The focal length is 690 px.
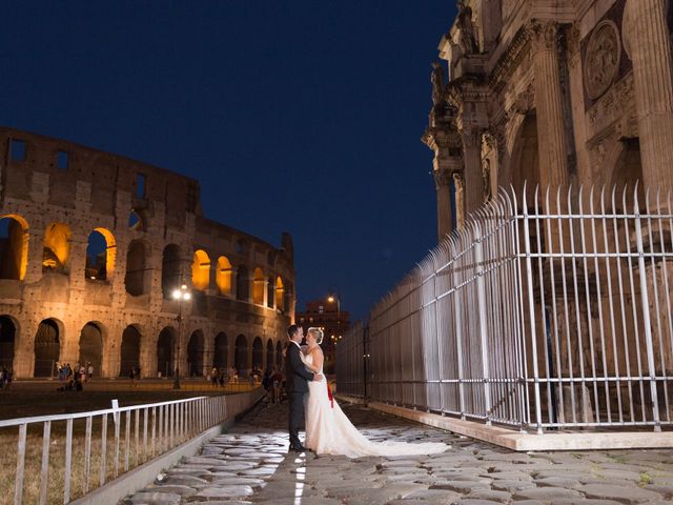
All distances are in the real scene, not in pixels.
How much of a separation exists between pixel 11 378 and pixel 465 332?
30768 mm

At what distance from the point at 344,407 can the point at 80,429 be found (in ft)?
40.4

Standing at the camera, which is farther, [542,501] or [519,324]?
[519,324]

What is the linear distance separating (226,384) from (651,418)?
3074 cm

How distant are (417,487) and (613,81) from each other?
11.9 m

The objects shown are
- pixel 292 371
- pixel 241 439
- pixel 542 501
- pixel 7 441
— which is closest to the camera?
pixel 542 501

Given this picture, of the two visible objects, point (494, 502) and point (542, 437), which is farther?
point (542, 437)

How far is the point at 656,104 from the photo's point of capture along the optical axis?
11805 millimetres

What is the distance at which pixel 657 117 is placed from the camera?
11727 mm

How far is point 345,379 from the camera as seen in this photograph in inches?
1019

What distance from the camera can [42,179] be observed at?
40.1 metres

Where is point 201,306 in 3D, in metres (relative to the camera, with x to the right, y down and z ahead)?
(-9.67, 3.88, 49.66)

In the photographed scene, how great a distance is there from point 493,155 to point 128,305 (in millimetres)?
29371

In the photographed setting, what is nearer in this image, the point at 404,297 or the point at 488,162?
the point at 404,297

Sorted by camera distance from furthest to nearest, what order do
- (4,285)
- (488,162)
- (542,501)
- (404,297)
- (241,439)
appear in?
(4,285), (488,162), (404,297), (241,439), (542,501)

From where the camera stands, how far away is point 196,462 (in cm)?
724

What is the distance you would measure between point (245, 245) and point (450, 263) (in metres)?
46.7

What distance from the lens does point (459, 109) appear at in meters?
22.1

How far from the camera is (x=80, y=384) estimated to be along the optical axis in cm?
2875

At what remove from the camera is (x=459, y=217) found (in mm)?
25531

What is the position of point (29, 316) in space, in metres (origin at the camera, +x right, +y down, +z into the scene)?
(-17.01, 3.53, 38.50)

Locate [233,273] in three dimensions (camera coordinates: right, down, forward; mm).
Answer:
(-7973, 1595, 53938)

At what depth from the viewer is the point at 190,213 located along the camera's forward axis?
49.9m
